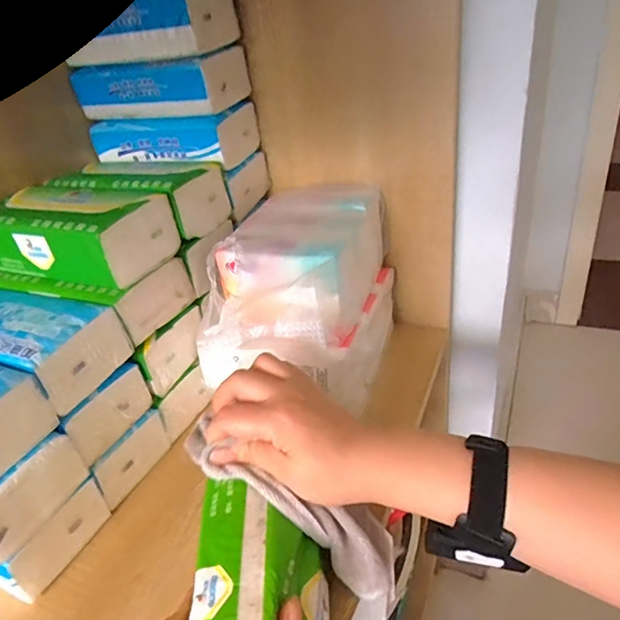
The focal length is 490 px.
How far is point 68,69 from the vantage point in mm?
537

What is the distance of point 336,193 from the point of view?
542 mm

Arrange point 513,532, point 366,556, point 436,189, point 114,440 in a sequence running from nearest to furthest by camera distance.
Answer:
point 513,532
point 366,556
point 114,440
point 436,189

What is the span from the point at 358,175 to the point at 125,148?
268 millimetres

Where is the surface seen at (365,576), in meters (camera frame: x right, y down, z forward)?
(0.038, 0.183, 0.335)

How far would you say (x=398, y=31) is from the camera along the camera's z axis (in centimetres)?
48.2

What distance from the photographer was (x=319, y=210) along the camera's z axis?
512mm

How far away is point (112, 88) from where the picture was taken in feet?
1.719

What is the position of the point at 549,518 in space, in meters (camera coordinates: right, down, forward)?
(0.139, 0.121, 0.283)

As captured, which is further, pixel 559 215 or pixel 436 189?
pixel 559 215

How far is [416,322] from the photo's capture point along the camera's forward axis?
0.613 m

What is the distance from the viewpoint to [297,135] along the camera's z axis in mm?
563

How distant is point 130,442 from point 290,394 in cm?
19.5

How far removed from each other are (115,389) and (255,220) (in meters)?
0.221

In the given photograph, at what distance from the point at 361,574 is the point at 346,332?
210 mm

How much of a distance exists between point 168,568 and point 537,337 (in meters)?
1.339

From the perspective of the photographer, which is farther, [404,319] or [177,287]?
[404,319]

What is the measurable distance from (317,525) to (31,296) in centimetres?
31.2

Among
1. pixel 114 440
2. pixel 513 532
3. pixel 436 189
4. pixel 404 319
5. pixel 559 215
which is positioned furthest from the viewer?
pixel 559 215

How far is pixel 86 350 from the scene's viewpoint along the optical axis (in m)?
0.385

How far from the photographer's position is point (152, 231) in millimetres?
435

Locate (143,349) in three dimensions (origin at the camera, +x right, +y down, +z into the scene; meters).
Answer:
(-0.150, 0.035, 0.440)

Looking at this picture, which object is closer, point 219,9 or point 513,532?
point 513,532
